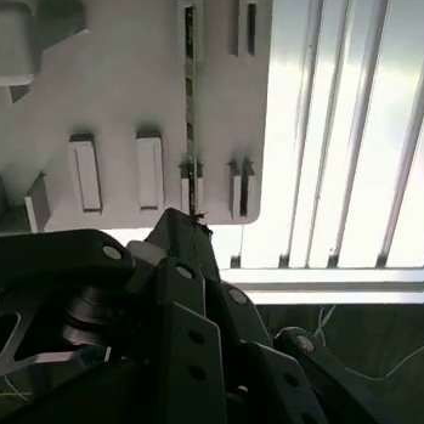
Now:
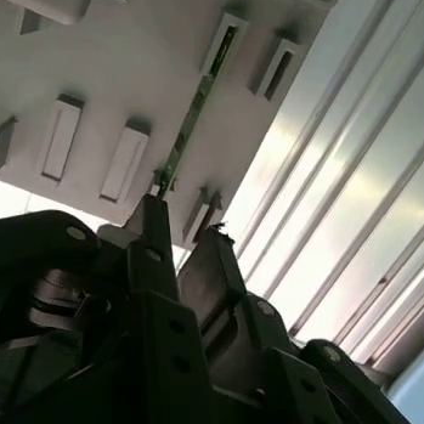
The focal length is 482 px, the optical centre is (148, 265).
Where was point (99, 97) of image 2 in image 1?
[104, 125]
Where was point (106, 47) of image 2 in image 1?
[90, 79]
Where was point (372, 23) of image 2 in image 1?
out of view
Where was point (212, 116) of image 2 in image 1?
[209, 93]
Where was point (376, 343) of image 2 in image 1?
out of view
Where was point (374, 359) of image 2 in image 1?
out of view
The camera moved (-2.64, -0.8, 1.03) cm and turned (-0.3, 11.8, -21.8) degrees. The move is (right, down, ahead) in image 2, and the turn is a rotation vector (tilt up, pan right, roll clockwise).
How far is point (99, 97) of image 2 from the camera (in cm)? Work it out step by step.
Same point in image 1: (104, 125)
Lens distortion: small
With the camera's turn undone = (104, 125) rotated by (0.3, -11.8, 21.8) degrees = (61, 93)
Parallax in x = 61 - 99 = -38 px
Pixels from centre = 61 - 148 = -87 px
Depth = (focal length · move right - pixels from centre · move ahead) / parallax = (482 · (-2.64) - (-87) · 1.03) / (-38) = (-1272.48 - (-89.61)) / (-38) = -1182.87 / (-38) = 31.1 cm
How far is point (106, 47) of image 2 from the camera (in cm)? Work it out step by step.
Same point in image 1: (90, 79)
Lens distortion: small
With the camera's turn undone = (90, 79) rotated by (0.3, -11.8, 21.8) degrees = (66, 43)
Parallax in x = 66 - 106 = -40 px
Pixels from centre = 66 - 148 = -82 px
Depth = (focal length · move right - pixels from centre · move ahead) / parallax = (482 · (-2.64) - (-82) · 1.03) / (-40) = (-1272.48 - (-84.46)) / (-40) = -1188.02 / (-40) = 29.7 cm
